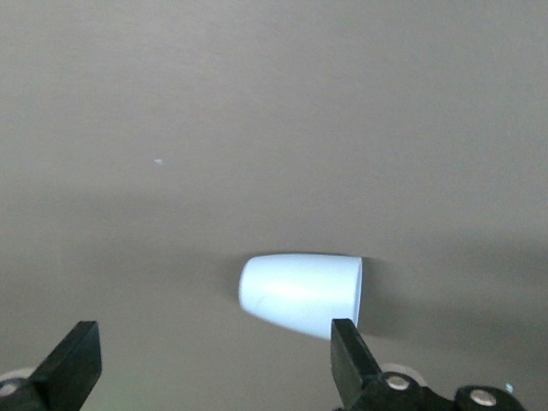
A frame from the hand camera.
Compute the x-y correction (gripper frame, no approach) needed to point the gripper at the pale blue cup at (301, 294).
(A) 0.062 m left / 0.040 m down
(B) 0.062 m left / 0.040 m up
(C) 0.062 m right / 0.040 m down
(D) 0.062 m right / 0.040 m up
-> C
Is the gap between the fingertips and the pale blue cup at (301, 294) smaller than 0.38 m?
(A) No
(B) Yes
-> B
